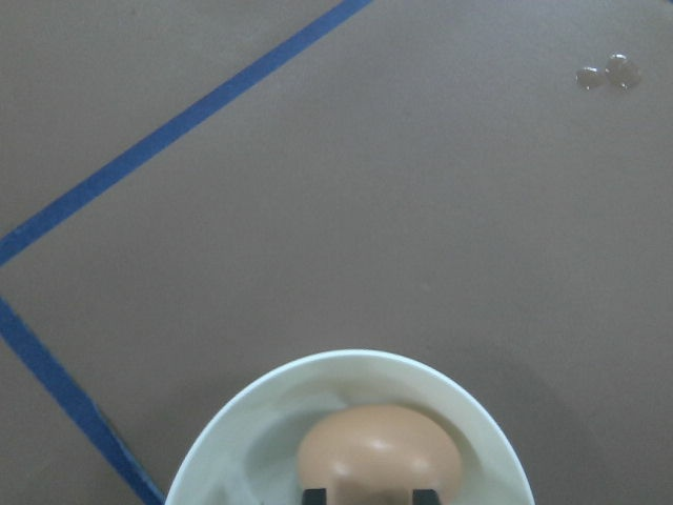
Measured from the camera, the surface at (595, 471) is 205 mm away.
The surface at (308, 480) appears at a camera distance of 171 mm.
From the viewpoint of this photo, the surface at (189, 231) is 209 mm away.
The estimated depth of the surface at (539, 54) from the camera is 266 mm.
